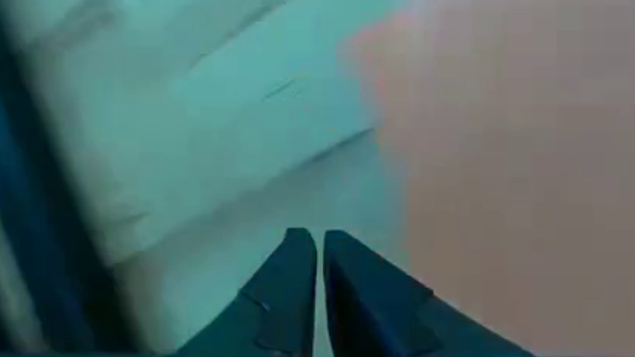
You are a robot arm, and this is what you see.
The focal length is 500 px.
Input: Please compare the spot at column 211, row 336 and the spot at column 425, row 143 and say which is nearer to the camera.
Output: The spot at column 211, row 336.
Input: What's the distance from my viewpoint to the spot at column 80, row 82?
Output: 16.5 cm.
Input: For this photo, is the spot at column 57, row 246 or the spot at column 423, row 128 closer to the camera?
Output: The spot at column 423, row 128.
